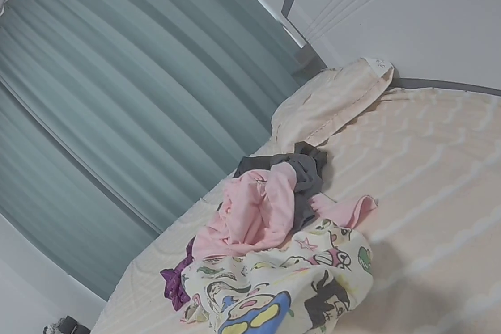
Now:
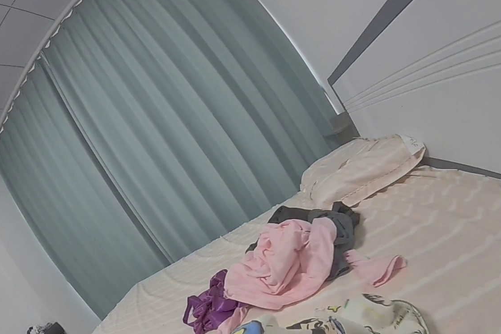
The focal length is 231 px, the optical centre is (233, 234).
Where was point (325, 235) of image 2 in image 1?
[283, 182]
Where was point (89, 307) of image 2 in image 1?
[95, 293]
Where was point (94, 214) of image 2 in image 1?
[75, 203]
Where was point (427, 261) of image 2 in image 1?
[401, 198]
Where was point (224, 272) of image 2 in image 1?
[194, 238]
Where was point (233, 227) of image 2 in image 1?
[211, 186]
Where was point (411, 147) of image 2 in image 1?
[378, 69]
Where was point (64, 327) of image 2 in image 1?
[76, 319]
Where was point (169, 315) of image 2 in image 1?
[155, 290]
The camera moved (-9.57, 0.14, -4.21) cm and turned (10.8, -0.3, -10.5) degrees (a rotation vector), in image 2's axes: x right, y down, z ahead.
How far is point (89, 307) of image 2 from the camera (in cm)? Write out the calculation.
Same point in image 1: (95, 293)
Lens distortion: too large to triangulate
Estimated depth ≈ 260.3 cm
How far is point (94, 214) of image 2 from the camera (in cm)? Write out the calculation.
Same point in image 1: (75, 203)
Lens distortion: too large to triangulate
Estimated depth ≈ 202.4 cm
